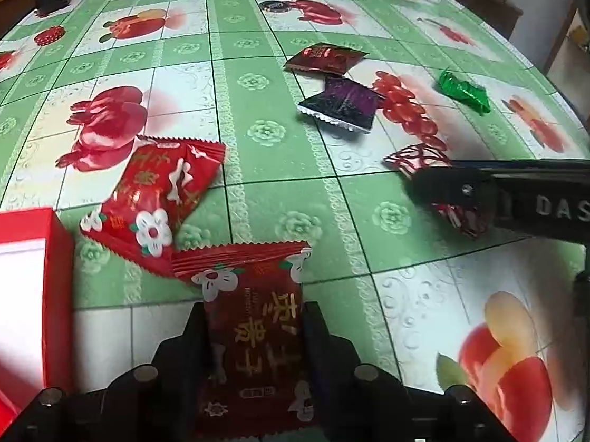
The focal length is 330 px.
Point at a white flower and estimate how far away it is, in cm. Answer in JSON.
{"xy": [152, 227], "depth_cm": 12.9}
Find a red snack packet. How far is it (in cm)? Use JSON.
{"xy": [163, 183], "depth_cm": 13.2}
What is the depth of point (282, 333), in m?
0.11
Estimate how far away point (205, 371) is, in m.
0.10
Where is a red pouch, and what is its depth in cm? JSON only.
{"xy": [409, 158], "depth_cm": 17.3}
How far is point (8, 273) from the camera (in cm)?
12.9
